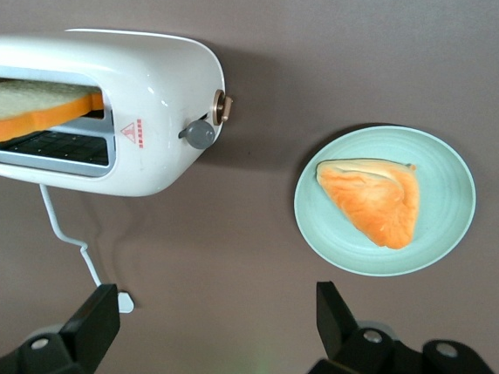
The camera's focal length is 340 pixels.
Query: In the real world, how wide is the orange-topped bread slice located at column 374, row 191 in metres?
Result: 0.095 meters
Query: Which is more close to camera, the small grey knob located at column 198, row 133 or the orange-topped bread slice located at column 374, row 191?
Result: the small grey knob
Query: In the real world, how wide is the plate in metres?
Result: 0.204 meters
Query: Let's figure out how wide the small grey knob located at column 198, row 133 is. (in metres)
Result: 0.024 meters
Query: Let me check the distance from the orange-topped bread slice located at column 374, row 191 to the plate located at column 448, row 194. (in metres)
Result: 0.097 meters
